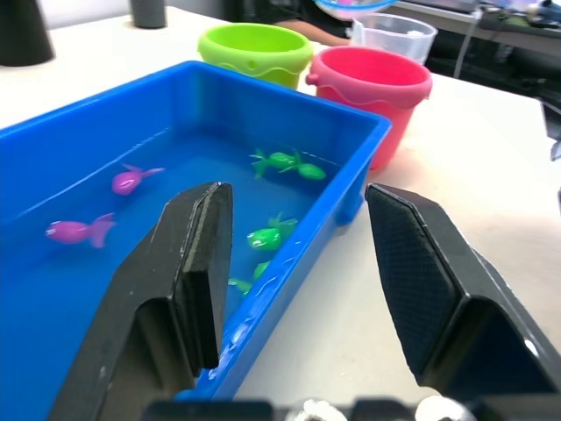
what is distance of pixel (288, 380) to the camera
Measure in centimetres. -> Approximately 17.5 cm.
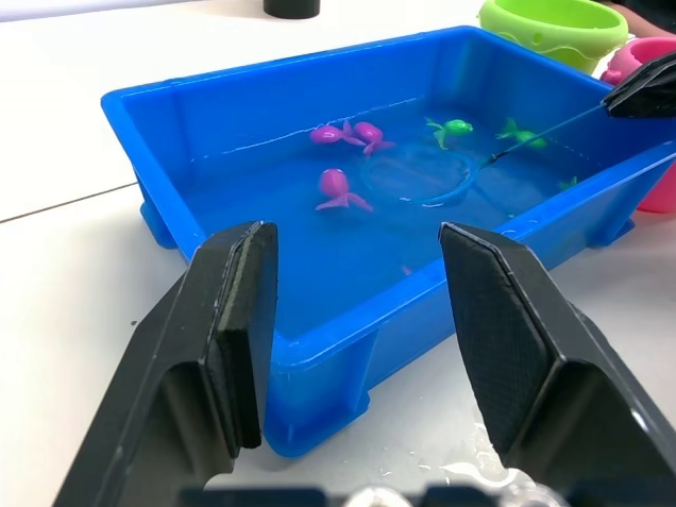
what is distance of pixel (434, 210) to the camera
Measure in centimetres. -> Approximately 26.0 cm.
